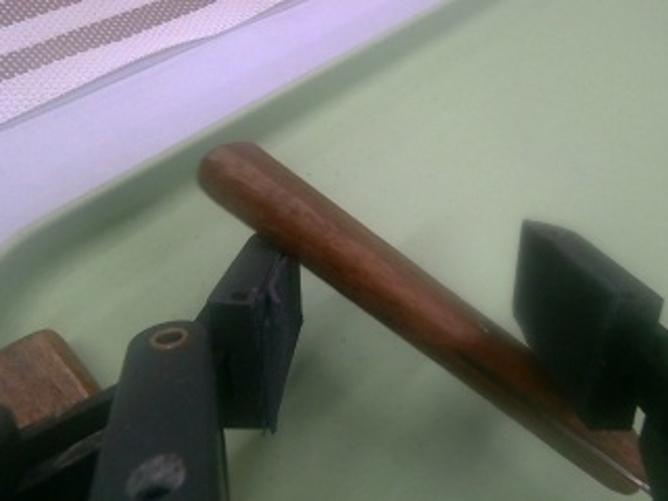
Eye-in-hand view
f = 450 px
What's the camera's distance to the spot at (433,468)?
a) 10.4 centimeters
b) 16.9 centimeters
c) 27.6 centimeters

a

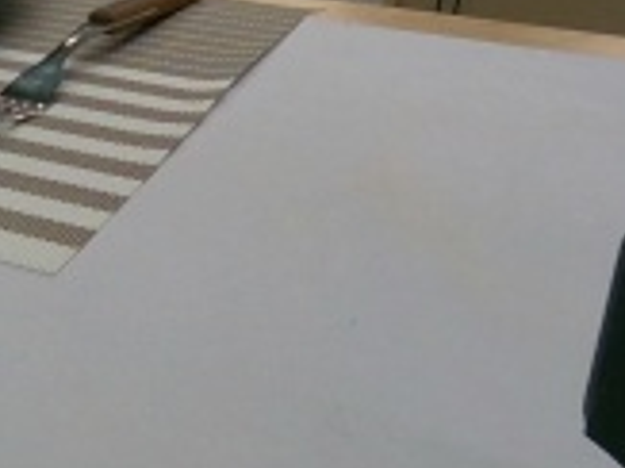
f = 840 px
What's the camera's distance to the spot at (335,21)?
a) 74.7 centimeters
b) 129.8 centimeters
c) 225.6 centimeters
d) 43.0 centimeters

d

